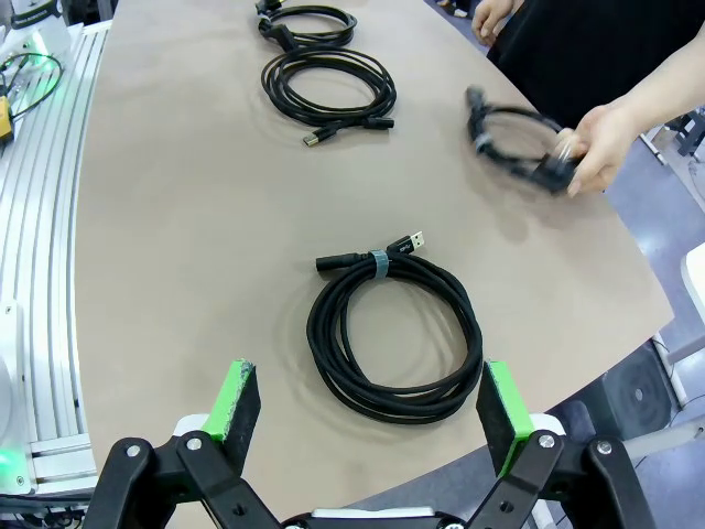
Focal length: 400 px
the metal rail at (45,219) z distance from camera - 17.9 in
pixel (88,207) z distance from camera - 12.3 in
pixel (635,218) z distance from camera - 73.3 in
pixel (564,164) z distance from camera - 14.6 in
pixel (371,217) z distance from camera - 14.0 in
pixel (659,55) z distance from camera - 16.2 in
